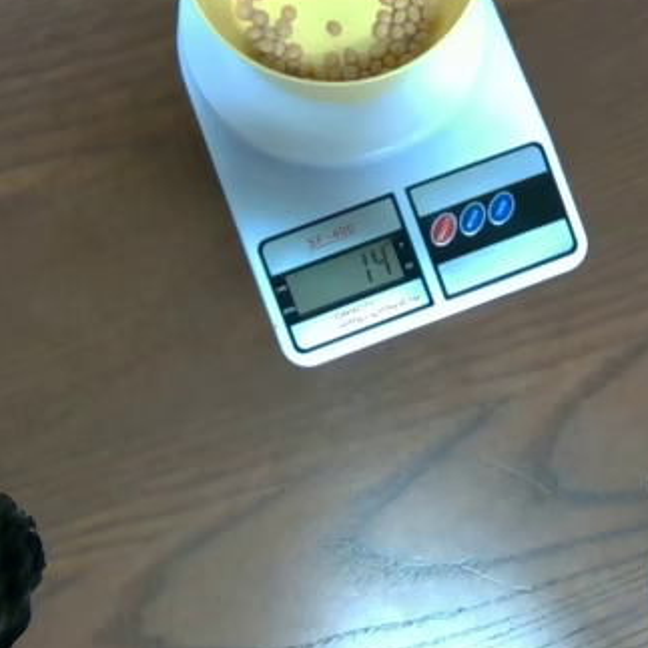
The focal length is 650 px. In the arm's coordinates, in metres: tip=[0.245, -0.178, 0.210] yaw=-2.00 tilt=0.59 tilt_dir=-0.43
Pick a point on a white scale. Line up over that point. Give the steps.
White scale: pixel (400, 195)
Going straight down, the gripper lands at: (351, 448)
Offset right in the picture ~ 0.021 m
Offset up in the picture ~ 0.117 m
Picture right, in the arm's axes = (cos(yaw), sin(yaw)) = (cos(-2.00), sin(-2.00)) = (-0.416, -0.909)
Picture up, in the arm's axes = (-sin(yaw), cos(yaw)) = (0.909, -0.416)
Move = offset right * picture right + offset up * picture up = 0.021 * (-0.416, -0.909) + 0.117 * (0.909, -0.416) = (0.098, -0.068) m
Target = tip + move = (0.245, -0.178) + (0.098, -0.068) = (0.343, -0.246) m
Distance to move = sqrt(0.098**2 + (-0.068)**2) = 0.119 m
Lined up before moving (within 0.02 m)? 0.119 >= 0.02, so no
